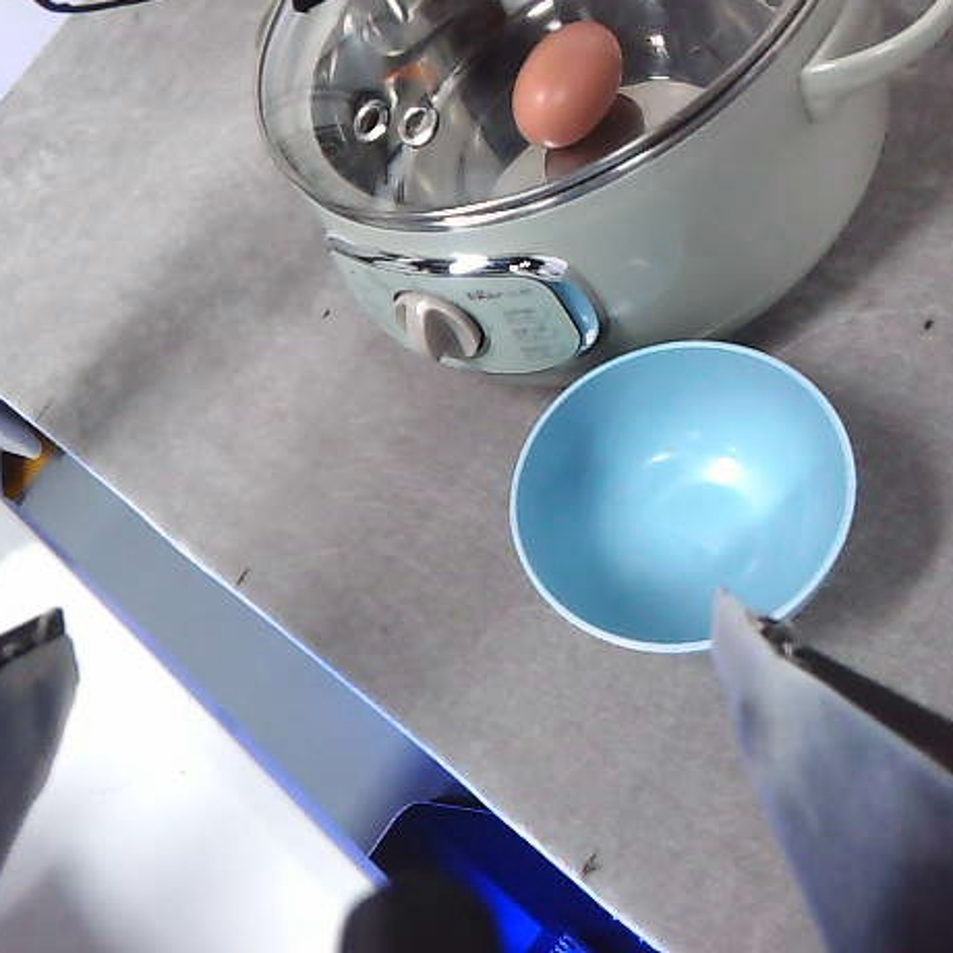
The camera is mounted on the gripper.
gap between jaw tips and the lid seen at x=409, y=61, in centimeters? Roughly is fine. 37 cm.
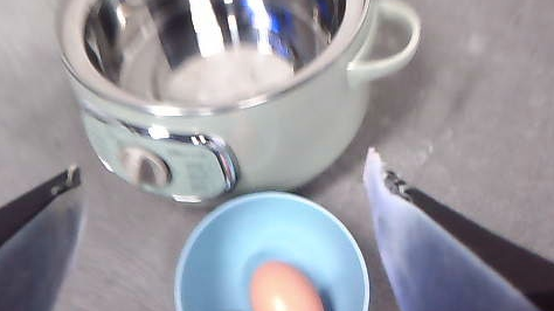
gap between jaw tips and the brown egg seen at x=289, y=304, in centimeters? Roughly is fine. 24 cm.
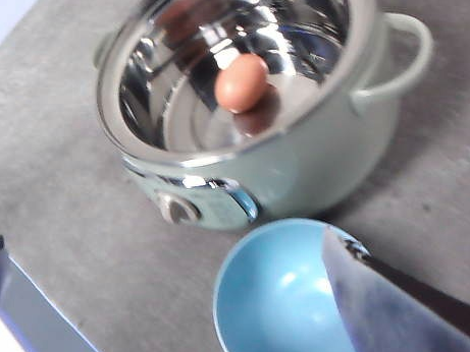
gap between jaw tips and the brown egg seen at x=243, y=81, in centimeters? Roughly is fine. 29 cm.
